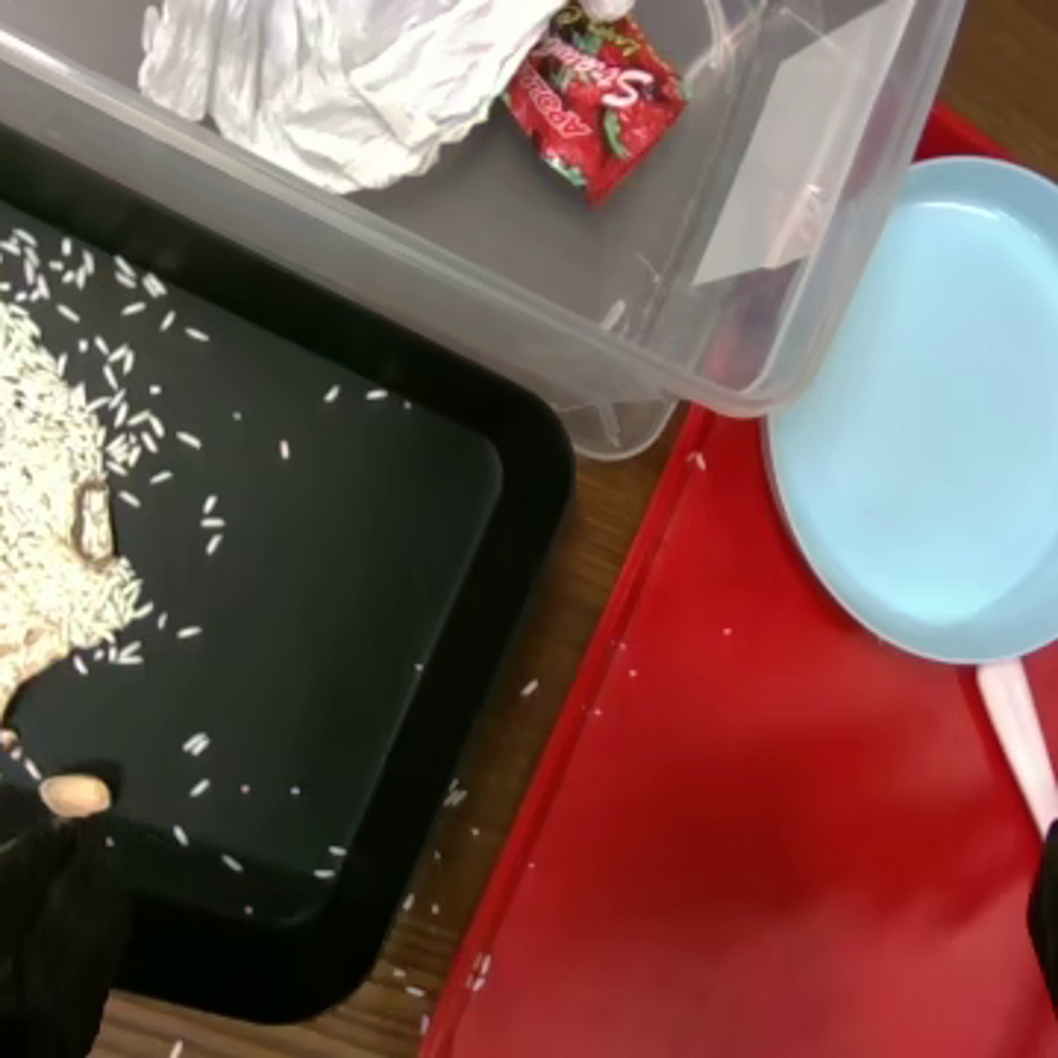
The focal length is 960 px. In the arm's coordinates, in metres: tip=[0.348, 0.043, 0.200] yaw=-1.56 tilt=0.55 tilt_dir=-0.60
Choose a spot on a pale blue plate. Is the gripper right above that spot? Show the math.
Pale blue plate: at (965, 442)
Going straight down, the gripper lands at: (349, 631)
Error right in the image ≈ 0.232 m
Error up in the image ≈ 0.067 m
Image right, in the arm's axes = (cos(yaw), sin(yaw)) = (cos(-1.56), sin(-1.56)) = (0.011, -1.000)
Image up, in the arm's axes = (-sin(yaw), cos(yaw)) = (1.000, 0.011)
Move = error right · image right + error up · image up = 0.232 · (0.011, -1.000) + 0.067 · (1.000, 0.011) = (0.070, -0.231) m
Target = tip + move = (0.348, 0.043) + (0.070, -0.231) = (0.418, -0.188) m
Length of the move = √(0.070² + (-0.231)²) = 0.241 m
Lined up (within 0.02 m)? 0.241 ≥ 0.02, so no
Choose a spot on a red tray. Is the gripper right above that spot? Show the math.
Red tray: at (756, 900)
Going straight down, the gripper lands at: (349, 631)
Error right in the image ≈ 0.145 m
Error up in the image ≈ -0.103 m
Image right, in the arm's axes = (cos(yaw), sin(yaw)) = (cos(-1.56), sin(-1.56)) = (0.011, -1.000)
Image up, in the arm's axes = (-sin(yaw), cos(yaw)) = (1.000, 0.011)
Move = error right · image right + error up · image up = 0.145 · (0.011, -1.000) + (-0.103) · (1.000, 0.011) = (-0.101, -0.146) m
Target = tip + move = (0.348, 0.043) + (-0.101, -0.146) = (0.247, -0.103) m
Length of the move = √((-0.101)² + (-0.146)²) = 0.178 m
Lined up (within 0.02 m)? 0.178 ≥ 0.02, so no
